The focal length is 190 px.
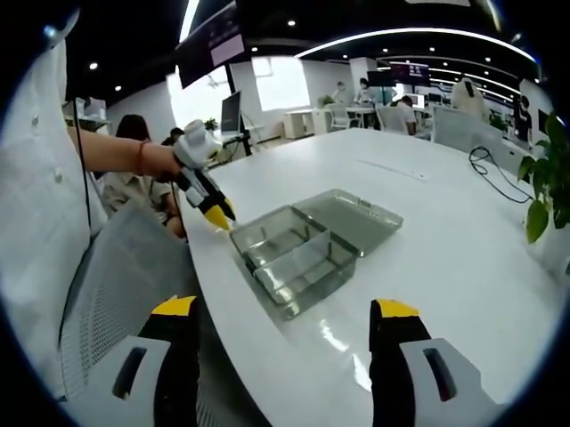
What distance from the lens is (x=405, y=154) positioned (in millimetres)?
601

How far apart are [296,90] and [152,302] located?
5.983 metres

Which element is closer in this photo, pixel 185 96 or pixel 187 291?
pixel 187 291

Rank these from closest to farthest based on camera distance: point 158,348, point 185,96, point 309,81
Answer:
point 158,348
point 185,96
point 309,81

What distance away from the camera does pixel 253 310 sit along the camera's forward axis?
0.715 ft

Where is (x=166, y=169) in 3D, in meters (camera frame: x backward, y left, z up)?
(-0.281, 0.212, 0.085)

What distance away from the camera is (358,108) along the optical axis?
3272 mm

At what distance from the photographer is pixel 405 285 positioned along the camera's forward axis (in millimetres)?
199

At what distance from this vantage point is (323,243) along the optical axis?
252 millimetres

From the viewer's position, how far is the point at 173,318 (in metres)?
0.104

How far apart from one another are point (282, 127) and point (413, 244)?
214.52 inches

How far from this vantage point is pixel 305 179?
1.729 ft

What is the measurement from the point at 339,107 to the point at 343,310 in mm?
3852

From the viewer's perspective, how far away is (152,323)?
0.093 metres

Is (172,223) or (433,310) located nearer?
(433,310)

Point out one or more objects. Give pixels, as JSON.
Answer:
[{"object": "box", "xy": [286, 249]}]

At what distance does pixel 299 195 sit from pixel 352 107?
4.259m

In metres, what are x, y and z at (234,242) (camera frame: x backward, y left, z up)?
(-0.272, 0.076, -0.038)
